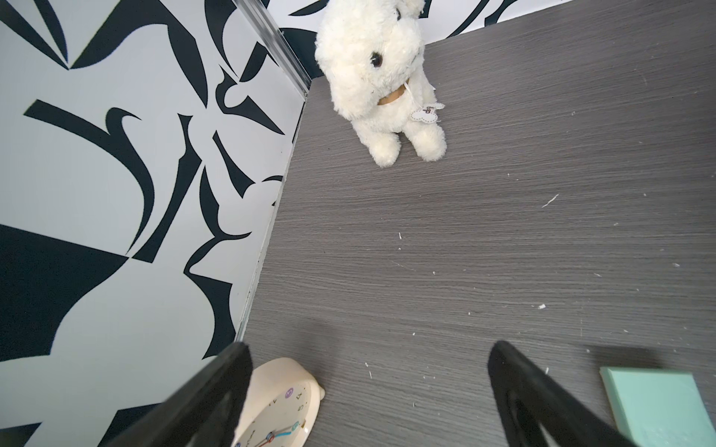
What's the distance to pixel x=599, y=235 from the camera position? About 269 mm.
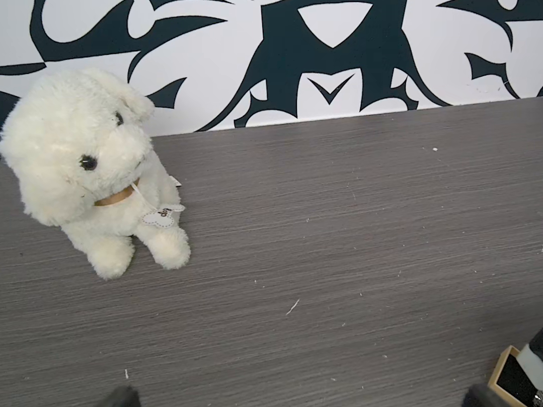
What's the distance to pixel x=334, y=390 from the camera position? About 336 mm.
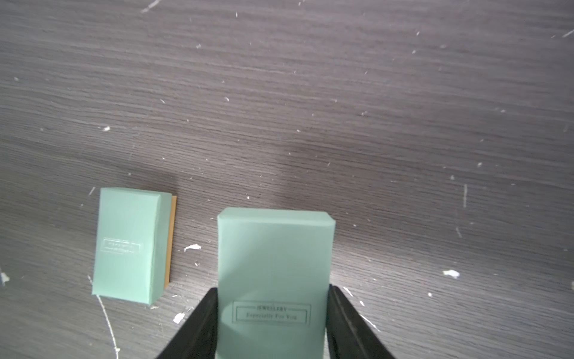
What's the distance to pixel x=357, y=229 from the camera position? About 162 mm.
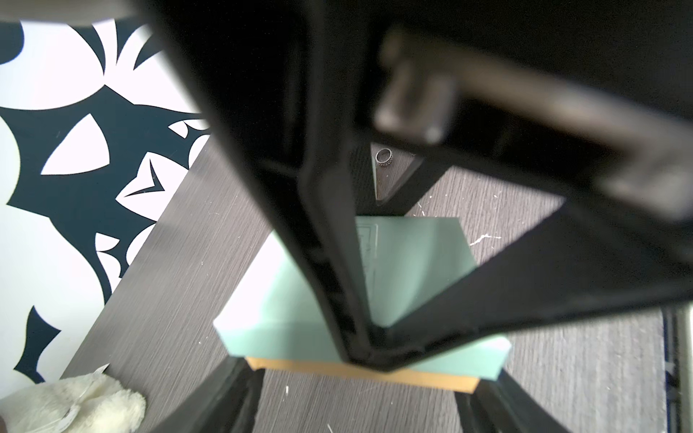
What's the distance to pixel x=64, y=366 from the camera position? About 441 mm.
